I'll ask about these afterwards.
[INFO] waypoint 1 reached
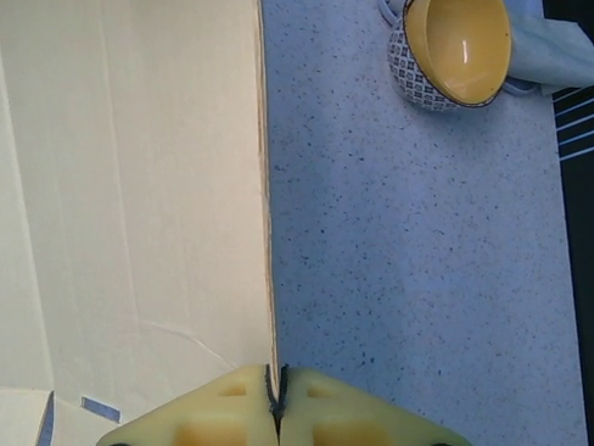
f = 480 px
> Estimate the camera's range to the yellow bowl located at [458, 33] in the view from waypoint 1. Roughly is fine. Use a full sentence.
The yellow bowl located at [458, 33] in the view from waypoint 1 lies at roughly 44 centimetres from the camera.
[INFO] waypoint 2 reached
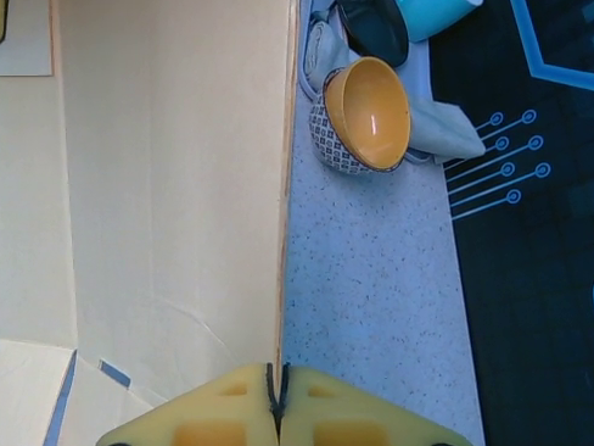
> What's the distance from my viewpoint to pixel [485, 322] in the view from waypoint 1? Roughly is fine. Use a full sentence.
Relative to the camera, pixel [485, 322] in the view from waypoint 1 sits at a depth of 45 centimetres.
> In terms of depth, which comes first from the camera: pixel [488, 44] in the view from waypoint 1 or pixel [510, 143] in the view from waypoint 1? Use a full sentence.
Of pixel [510, 143] in the view from waypoint 1 and pixel [488, 44] in the view from waypoint 1, the one nearer the lens is pixel [488, 44] in the view from waypoint 1.
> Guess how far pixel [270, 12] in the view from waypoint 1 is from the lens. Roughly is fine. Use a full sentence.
The camera sees pixel [270, 12] in the view from waypoint 1 at a depth of 41 centimetres.
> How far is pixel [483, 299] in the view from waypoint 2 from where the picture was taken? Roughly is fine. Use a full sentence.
Pixel [483, 299] in the view from waypoint 2 appears at a camera distance of 58 centimetres.
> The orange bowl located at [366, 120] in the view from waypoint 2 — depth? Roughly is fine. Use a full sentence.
The z-distance from the camera to the orange bowl located at [366, 120] in the view from waypoint 2 is 51 centimetres.
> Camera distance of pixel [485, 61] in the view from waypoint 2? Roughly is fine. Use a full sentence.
The estimated depth of pixel [485, 61] in the view from waypoint 2 from the camera is 65 centimetres.
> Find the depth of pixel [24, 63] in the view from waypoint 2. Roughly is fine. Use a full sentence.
The distance between the lens and pixel [24, 63] in the view from waypoint 2 is 16 centimetres.
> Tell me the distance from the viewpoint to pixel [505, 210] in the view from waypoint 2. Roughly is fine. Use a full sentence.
The camera sees pixel [505, 210] in the view from waypoint 2 at a depth of 58 centimetres.
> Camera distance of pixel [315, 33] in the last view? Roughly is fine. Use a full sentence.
The estimated depth of pixel [315, 33] in the last view from the camera is 54 centimetres.
